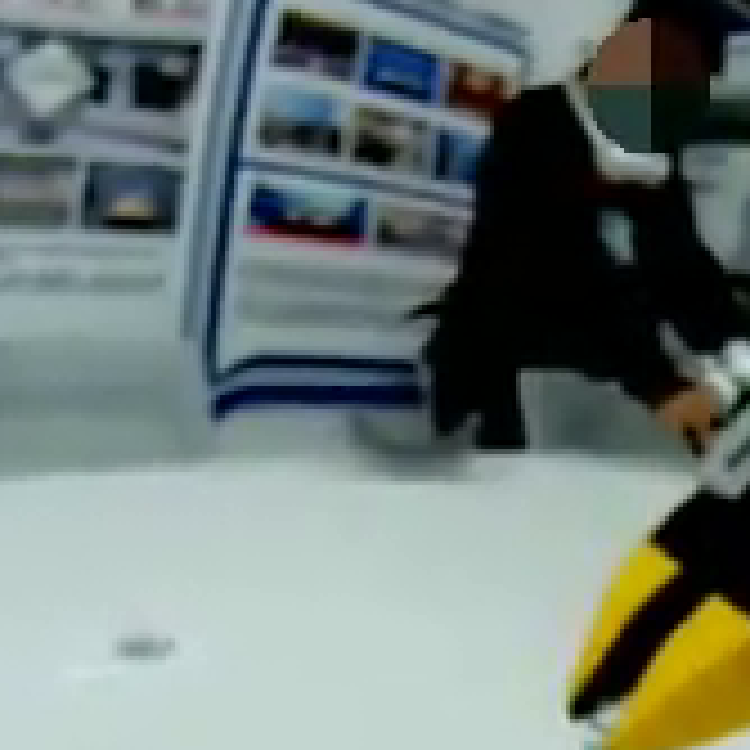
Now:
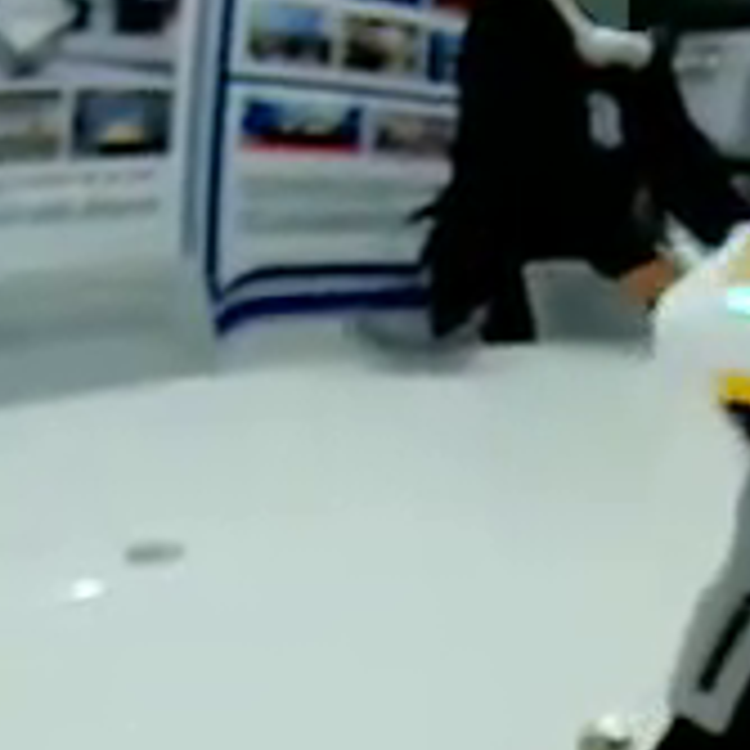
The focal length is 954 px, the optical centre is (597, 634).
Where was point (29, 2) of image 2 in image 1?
[50, 66]
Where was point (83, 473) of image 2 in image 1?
[78, 557]
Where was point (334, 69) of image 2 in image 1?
[342, 161]
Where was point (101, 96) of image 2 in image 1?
[112, 169]
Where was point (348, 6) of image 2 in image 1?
[360, 99]
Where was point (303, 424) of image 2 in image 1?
[297, 523]
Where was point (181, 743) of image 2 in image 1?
out of view
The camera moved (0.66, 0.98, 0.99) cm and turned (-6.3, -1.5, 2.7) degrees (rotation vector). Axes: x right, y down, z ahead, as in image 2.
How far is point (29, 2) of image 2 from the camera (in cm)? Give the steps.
Match in image 1: (50, 66)
Lens distortion: too large to triangulate
Depth by eye ≈ 146.8 cm
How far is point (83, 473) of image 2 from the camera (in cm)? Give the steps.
Match in image 1: (78, 557)
Lens distortion: too large to triangulate
Depth by eye ≈ 64.6 cm
